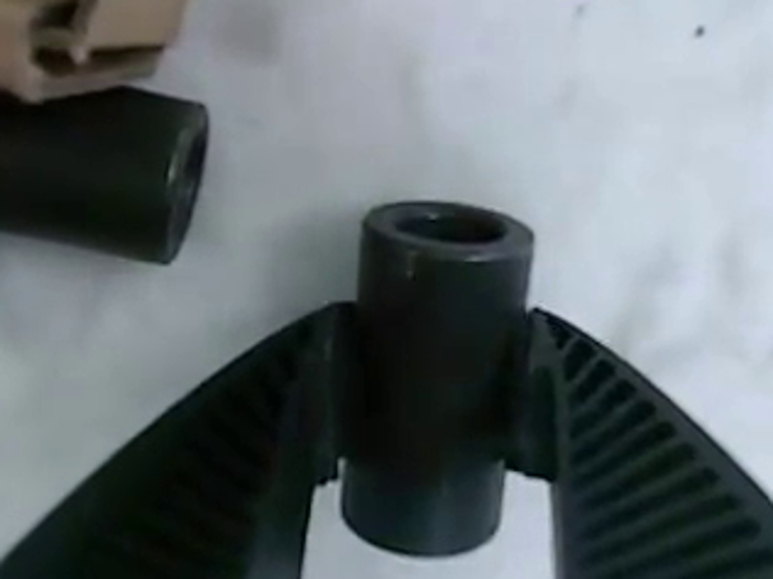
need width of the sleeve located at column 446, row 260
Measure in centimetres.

1.6 centimetres.

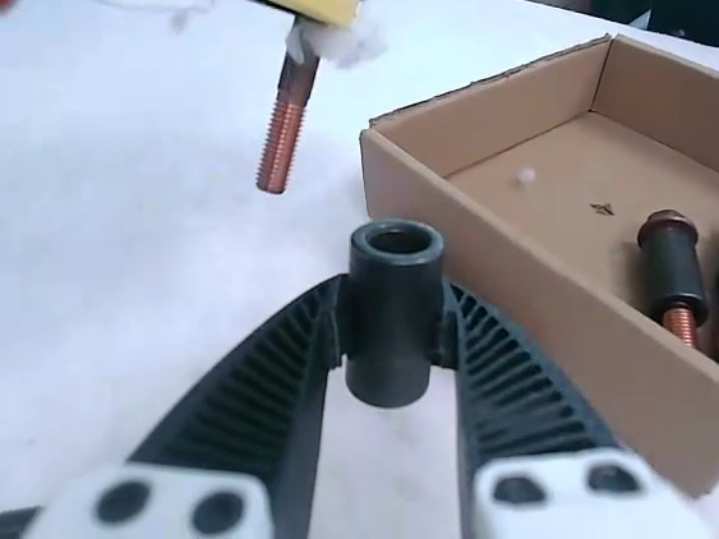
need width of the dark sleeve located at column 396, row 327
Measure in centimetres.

2.4 centimetres.

